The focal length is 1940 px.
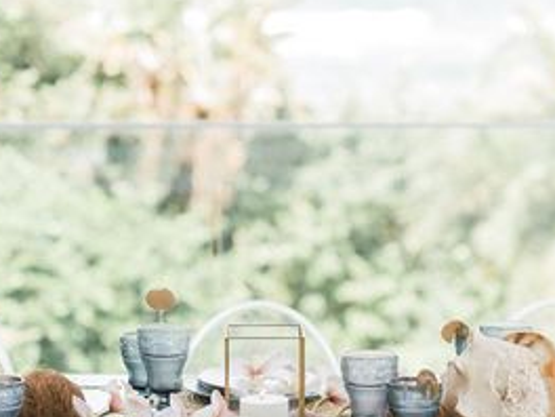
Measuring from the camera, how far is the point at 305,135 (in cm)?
456

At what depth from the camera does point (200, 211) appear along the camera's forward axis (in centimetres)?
459

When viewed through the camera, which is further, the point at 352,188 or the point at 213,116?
the point at 213,116

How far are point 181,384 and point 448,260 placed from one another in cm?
194

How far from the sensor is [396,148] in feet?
15.1

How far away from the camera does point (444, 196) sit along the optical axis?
4.67m

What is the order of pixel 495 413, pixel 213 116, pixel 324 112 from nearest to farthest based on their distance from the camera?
pixel 495 413, pixel 213 116, pixel 324 112

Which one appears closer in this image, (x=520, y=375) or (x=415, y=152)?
(x=520, y=375)

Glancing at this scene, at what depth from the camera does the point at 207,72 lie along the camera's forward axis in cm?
841

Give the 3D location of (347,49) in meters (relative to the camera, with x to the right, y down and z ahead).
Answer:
(0.58, -1.31, 16.06)

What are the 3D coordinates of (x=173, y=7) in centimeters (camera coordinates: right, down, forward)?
(-51, -98, 946)

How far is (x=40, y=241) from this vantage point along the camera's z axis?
15.4ft

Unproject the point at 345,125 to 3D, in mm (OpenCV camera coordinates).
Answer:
(159, -193, 4520)

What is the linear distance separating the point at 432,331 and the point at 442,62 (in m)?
11.1

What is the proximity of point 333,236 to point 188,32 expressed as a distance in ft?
14.5

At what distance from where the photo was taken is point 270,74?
30.9 ft

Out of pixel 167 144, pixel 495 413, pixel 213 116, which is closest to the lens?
pixel 495 413

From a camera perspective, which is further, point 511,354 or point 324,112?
point 324,112

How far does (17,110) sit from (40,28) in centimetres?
45

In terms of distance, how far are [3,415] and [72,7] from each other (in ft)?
22.2

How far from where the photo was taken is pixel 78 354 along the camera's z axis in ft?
15.5

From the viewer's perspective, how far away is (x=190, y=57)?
8.49 meters

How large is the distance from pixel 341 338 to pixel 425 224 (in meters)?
0.38
